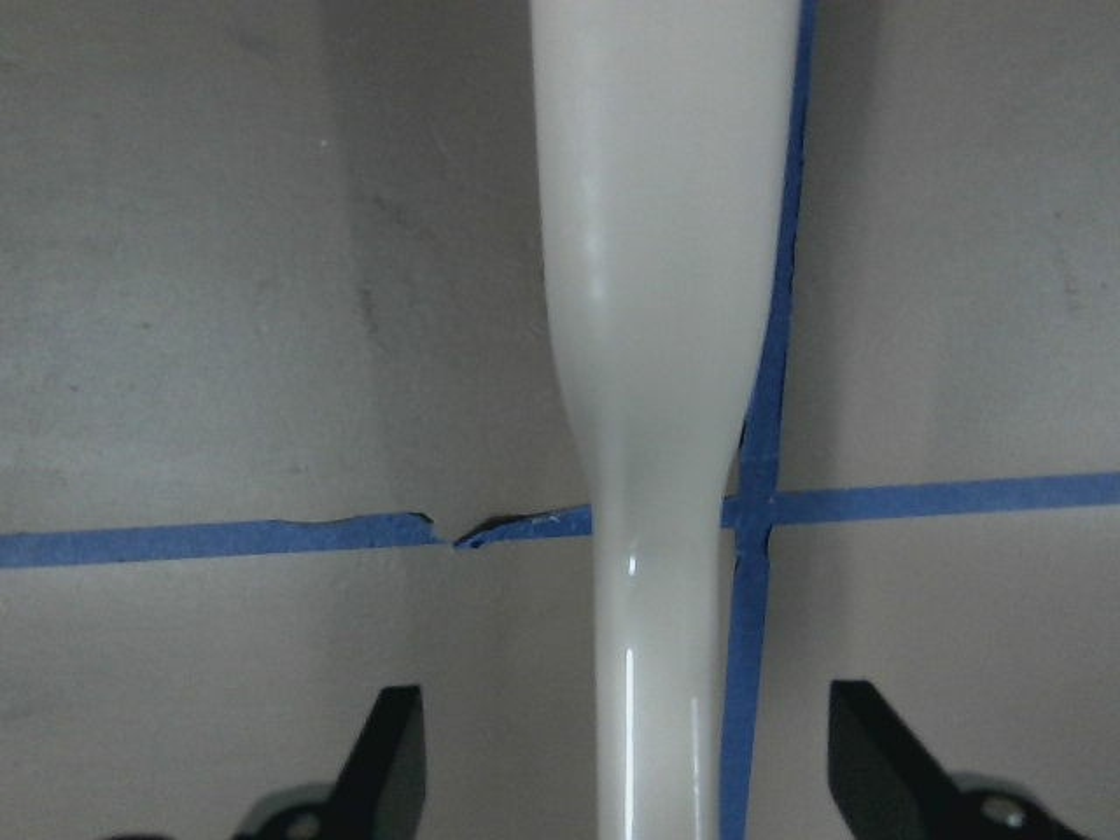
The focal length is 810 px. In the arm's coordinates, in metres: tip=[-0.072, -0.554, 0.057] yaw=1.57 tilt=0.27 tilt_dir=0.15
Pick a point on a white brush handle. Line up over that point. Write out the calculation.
White brush handle: at (662, 95)
Spot straight below the gripper: (625, 718)
Offset right in the picture ~ 0.003 m
Offset up in the picture ~ 0.114 m
Picture right, in the arm's axes = (cos(yaw), sin(yaw)) = (cos(1.57), sin(1.57)) = (0.001, 1.000)
Picture up, in the arm's axes = (-sin(yaw), cos(yaw)) = (-1.000, 0.001)
Move = offset right * picture right + offset up * picture up = 0.003 * (0.001, 1.000) + 0.114 * (-1.000, 0.001) = (-0.114, 0.003) m
Goal = tip + move = (-0.072, -0.554) + (-0.114, 0.003) = (-0.186, -0.551) m
Distance to move = sqrt((-0.114)**2 + 0.003**2) = 0.114 m
Lined up before the move (within 0.02 m)? 0.114 >= 0.02, so no
